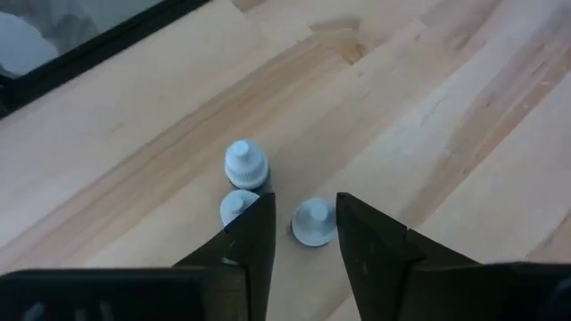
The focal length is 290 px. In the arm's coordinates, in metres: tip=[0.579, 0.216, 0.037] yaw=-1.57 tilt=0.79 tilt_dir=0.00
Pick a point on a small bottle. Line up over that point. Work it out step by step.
Small bottle: pixel (246, 168)
Spot straight below the gripper: (308, 217)
Gap right in the picture ~ -0.024 m
Gap up in the picture ~ 0.014 m
Picture right, in the arm's axes = (cos(yaw), sin(yaw)) = (cos(-1.57), sin(-1.57)) = (0.001, -1.000)
Picture up, in the arm's axes = (-sin(yaw), cos(yaw)) = (1.000, 0.001)
Move = gap right * picture right + gap up * picture up = -0.024 * (0.001, -1.000) + 0.014 * (1.000, 0.001) = (0.014, 0.024) m
Target = tip + move = (0.579, 0.216) + (0.014, 0.024) = (0.593, 0.240) m
Length of the move = sqrt(0.014**2 + 0.024**2) = 0.028 m
Lined up already (within 0.02 m)? 0.028 >= 0.02, so no
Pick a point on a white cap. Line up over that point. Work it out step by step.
White cap: pixel (314, 226)
Spot straight below the gripper: (308, 217)
Gap right in the picture ~ 0.003 m
Gap up in the picture ~ -0.003 m
Picture right, in the arm's axes = (cos(yaw), sin(yaw)) = (cos(-1.57), sin(-1.57)) = (0.001, -1.000)
Picture up, in the arm's axes = (-sin(yaw), cos(yaw)) = (1.000, 0.001)
Move = gap right * picture right + gap up * picture up = 0.003 * (0.001, -1.000) + (-0.003) * (1.000, 0.001) = (-0.003, -0.003) m
Target = tip + move = (0.579, 0.216) + (-0.003, -0.003) = (0.576, 0.213) m
Length of the move = sqrt((-0.003)**2 + (-0.003)**2) = 0.004 m
Lined up already (within 0.02 m)? 0.004 < 0.02, so yes
